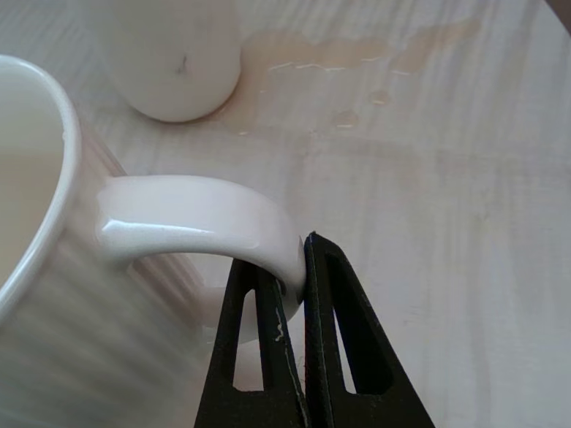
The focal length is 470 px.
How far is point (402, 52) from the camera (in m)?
0.248
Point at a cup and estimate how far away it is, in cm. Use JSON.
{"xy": [167, 41], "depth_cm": 18.9}
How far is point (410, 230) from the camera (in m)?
0.204
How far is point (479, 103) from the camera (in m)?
0.227
